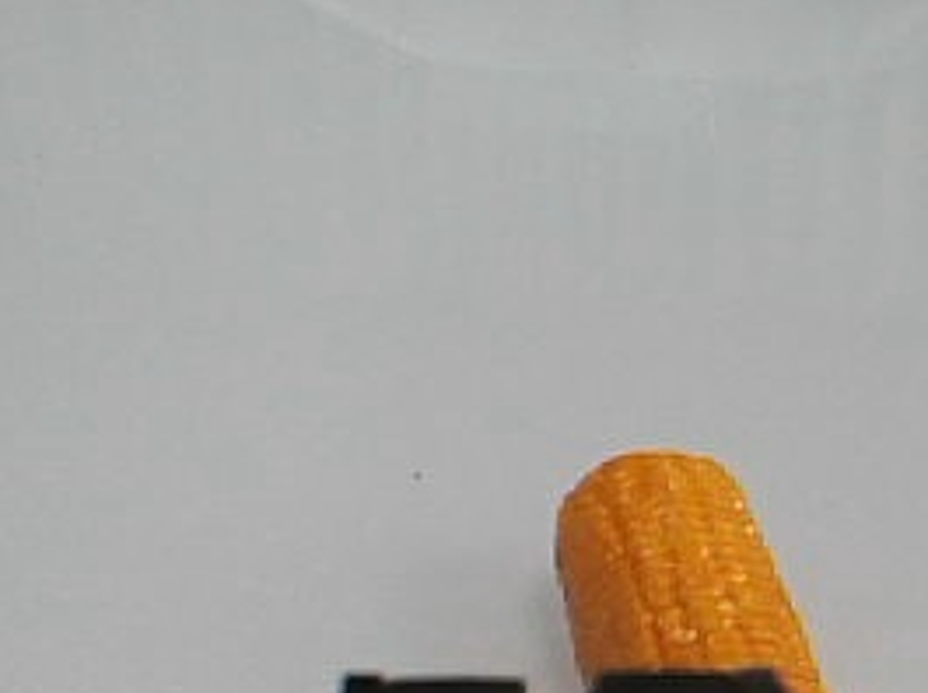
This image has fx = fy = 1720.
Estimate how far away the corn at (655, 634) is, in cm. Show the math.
Real size ≈ 4.6 cm
Edges: (580, 661), (788, 588)
Size in pixels = √((788 − 580)² + (661 − 588)²) = 220 px
Depth = focal length × real size / size in pixels = 1720 × 4.6 / 220 = 36.0 cm
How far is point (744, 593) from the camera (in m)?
0.349
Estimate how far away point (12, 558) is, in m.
0.427
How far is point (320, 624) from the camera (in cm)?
40.6
